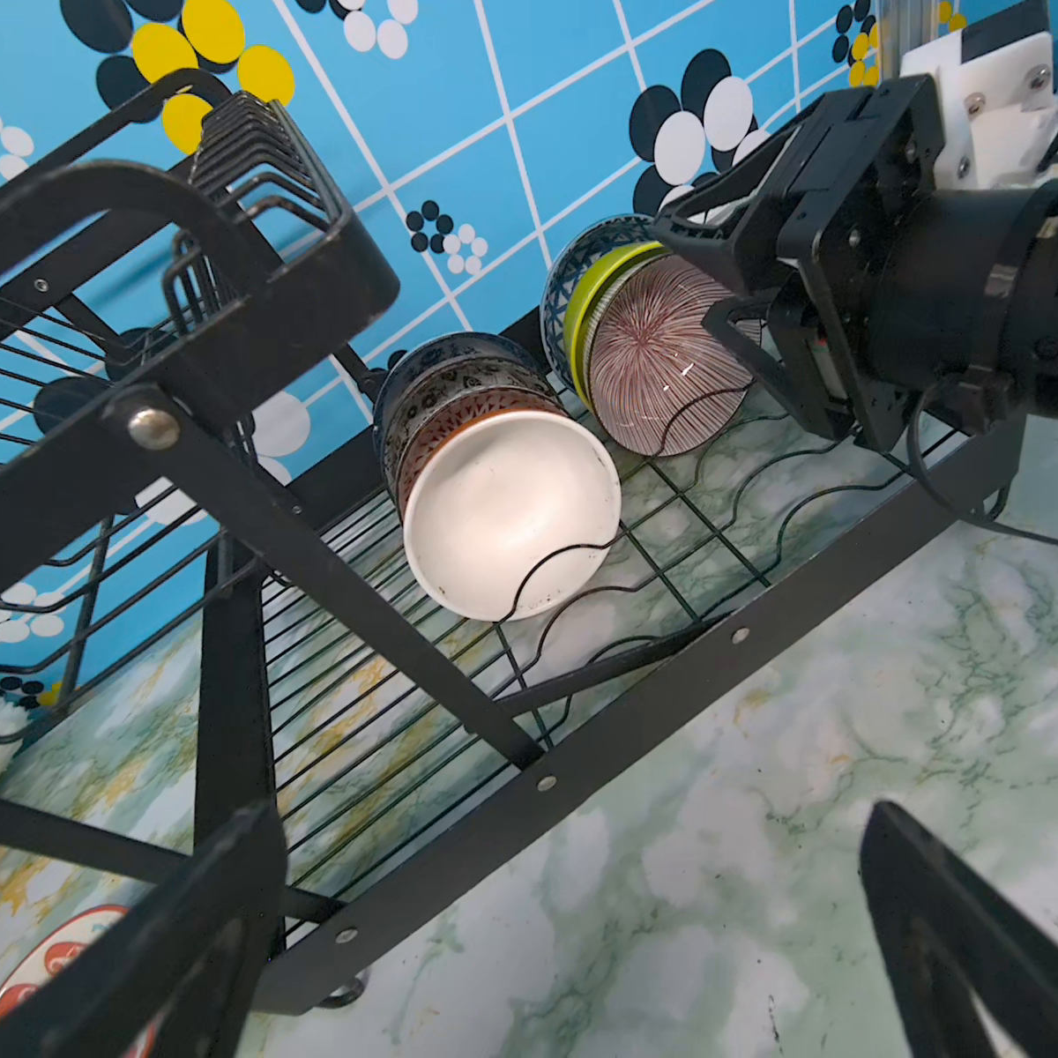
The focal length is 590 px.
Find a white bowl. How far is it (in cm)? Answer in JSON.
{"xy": [517, 490], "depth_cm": 35.4}
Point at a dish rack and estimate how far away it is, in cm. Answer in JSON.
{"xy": [422, 733], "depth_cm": 34.3}
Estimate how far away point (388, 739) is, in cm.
34.8
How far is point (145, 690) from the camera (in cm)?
46.6
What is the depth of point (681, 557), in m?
0.33
